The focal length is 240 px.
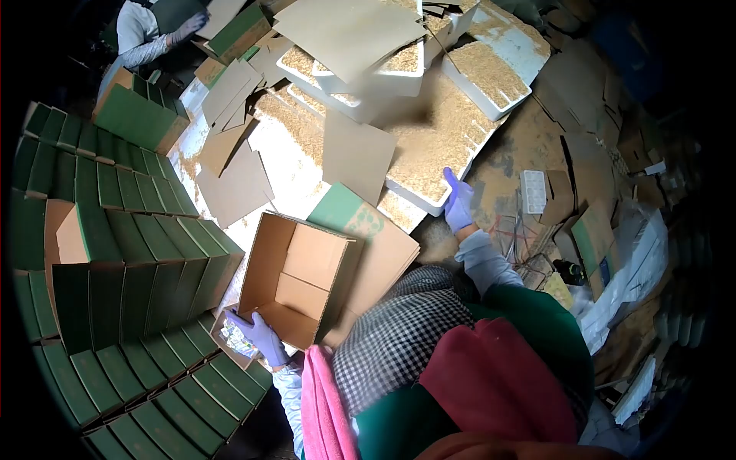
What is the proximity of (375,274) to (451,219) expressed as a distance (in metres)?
0.240

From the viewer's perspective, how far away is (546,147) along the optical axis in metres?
1.409

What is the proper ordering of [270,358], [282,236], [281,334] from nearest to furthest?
[270,358]
[281,334]
[282,236]

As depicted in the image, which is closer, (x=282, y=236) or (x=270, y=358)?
(x=270, y=358)

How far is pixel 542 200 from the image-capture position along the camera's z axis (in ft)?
4.369

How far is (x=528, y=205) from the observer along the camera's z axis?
1.337 meters

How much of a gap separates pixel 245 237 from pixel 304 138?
36.8 cm

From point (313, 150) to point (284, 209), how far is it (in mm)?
199

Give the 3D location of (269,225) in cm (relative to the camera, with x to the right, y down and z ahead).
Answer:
(-21.4, 0.6, 47.5)

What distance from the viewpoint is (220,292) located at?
2.104 ft

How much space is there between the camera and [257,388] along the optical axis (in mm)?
553

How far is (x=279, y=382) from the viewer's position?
35.2cm

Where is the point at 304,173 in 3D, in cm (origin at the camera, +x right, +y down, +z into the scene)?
(-19.6, -15.0, 68.7)

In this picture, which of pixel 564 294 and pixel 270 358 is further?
pixel 564 294

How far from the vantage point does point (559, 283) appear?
96.2 cm

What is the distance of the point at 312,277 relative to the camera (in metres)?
0.604

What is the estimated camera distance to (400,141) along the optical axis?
0.571m

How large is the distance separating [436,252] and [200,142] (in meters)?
1.375

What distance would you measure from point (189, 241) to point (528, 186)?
5.977 feet

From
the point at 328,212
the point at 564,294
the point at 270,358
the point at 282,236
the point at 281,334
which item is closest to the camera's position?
the point at 270,358

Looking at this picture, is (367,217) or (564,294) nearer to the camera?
(367,217)

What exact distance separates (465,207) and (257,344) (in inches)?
20.60

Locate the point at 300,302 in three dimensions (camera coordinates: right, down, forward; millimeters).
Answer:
(-189, 216, 599)
